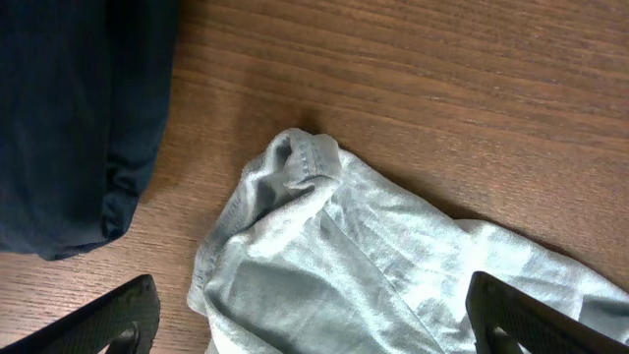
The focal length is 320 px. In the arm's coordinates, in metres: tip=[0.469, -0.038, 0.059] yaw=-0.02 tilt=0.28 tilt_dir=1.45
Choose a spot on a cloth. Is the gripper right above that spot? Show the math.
Cloth: at (337, 265)
Spot straight below the gripper: (311, 225)
Error right in the picture: about 0.013 m
Error up in the picture: about -0.022 m
Picture right, in the arm's axes = (cos(yaw), sin(yaw)) = (cos(-0.02), sin(-0.02)) = (1.000, -0.020)
Picture up, in the arm's axes = (-sin(yaw), cos(yaw)) = (0.020, 1.000)
Move = error right * picture right + error up * picture up = 0.013 * (1.000, -0.020) + (-0.022) * (0.020, 1.000) = (0.013, -0.022) m
Goal = tip + move = (0.469, -0.038) + (0.013, -0.022) = (0.482, -0.060) m
Distance to move = sqrt(0.013^2 + (-0.022)^2) = 0.026 m
Lined up (within 0.02 m)? 0.026 >= 0.02, so no
